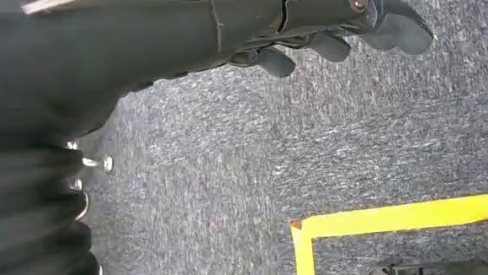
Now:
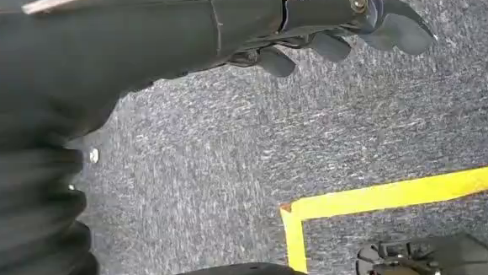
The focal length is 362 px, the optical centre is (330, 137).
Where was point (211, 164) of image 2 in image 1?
[222, 177]
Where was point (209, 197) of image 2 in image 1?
[219, 211]
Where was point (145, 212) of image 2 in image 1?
[155, 223]
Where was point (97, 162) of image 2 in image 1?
[110, 170]
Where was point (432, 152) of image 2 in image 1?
[447, 174]
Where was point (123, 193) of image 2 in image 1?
[135, 202]
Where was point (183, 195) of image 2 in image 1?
[193, 207]
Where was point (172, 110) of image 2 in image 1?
[186, 122]
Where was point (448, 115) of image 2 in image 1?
[464, 137]
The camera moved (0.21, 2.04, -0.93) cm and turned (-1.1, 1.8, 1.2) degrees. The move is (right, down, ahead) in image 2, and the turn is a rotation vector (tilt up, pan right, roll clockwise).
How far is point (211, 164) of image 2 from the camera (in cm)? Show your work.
Same point in image 1: (222, 177)
Lens distortion: small
With the camera's turn undone = (222, 177) rotated by (1.1, -1.8, -1.2) degrees = (211, 173)
Shift in y = 173 - 164 = 9 px, too small to triangulate
Estimated depth ≈ 85.6 cm
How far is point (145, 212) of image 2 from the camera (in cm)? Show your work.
Same point in image 1: (155, 223)
Lens distortion: small
With the camera's turn undone = (155, 223) rotated by (1.1, -1.8, -1.2) degrees = (143, 221)
Shift in y = 221 - 212 = 9 px, too small to triangulate
Estimated depth ≈ 95.9 cm
